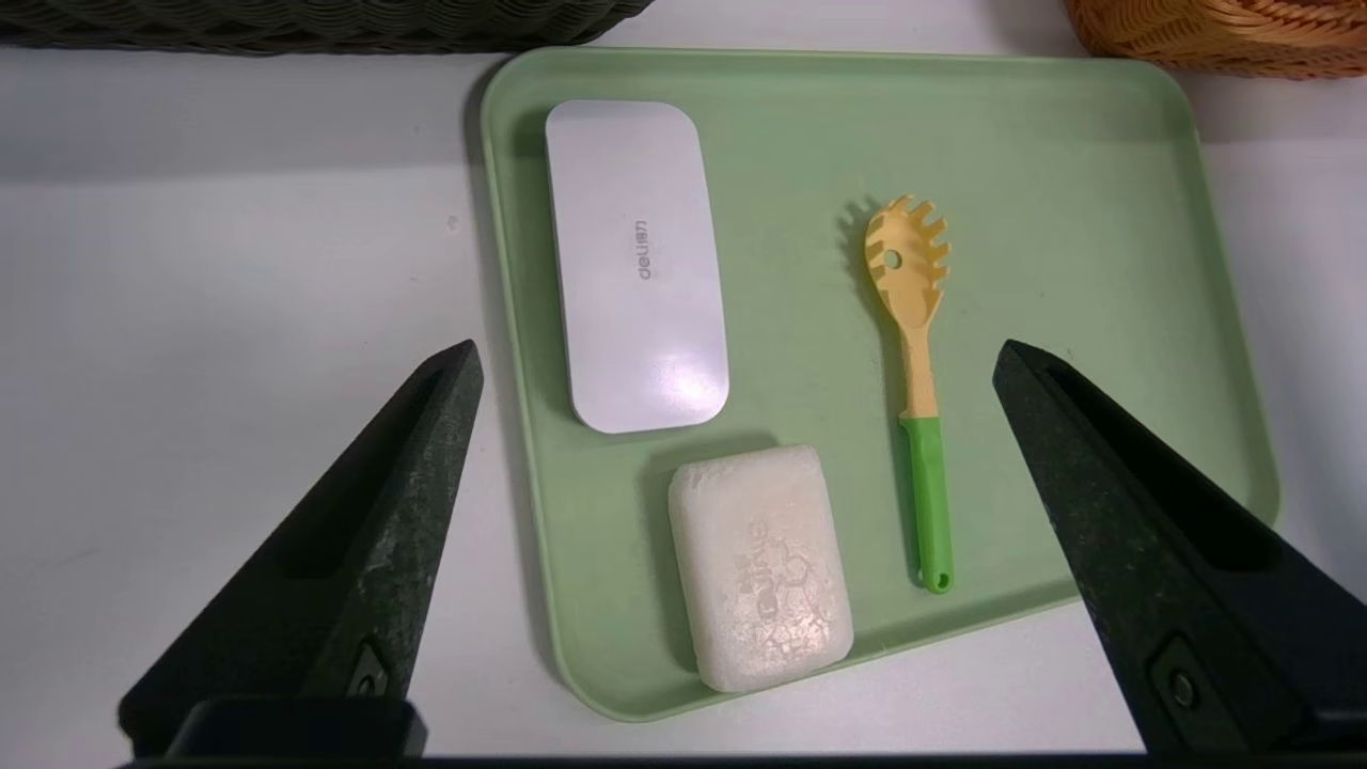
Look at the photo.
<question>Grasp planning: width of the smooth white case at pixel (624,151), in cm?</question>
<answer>6.1cm</answer>
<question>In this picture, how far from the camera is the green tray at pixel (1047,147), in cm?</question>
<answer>36.3cm</answer>
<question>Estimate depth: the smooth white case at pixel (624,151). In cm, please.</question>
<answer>26.5cm</answer>
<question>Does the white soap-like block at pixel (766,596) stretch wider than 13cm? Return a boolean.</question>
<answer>false</answer>
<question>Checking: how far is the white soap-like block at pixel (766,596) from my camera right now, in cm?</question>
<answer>25.7cm</answer>
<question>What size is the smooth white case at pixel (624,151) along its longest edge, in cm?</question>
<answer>12.9cm</answer>
